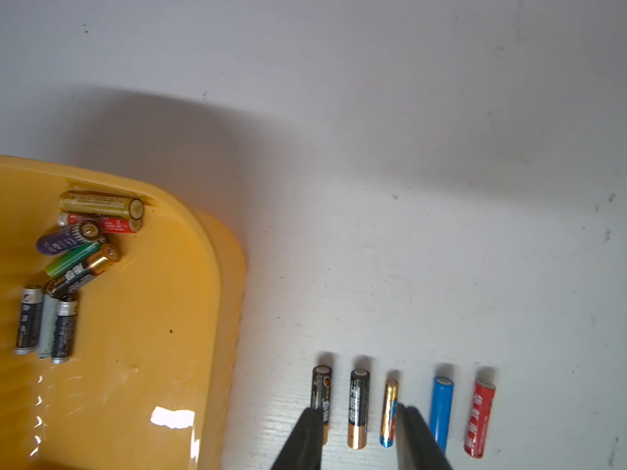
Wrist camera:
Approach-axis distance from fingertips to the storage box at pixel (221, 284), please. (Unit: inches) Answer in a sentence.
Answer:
Depth-wise, along the approach, the storage box at pixel (221, 284) lies in front of the fingers by 2.5 inches.
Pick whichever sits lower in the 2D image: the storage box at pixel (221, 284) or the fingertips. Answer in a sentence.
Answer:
In the 2D image, the fingertips appear lower than the storage box at pixel (221, 284).
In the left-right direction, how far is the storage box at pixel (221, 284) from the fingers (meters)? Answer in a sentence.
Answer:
Centering the tool tip on the storage box at pixel (221, 284) calls for a sideways translation of 0.067 meters to the left.
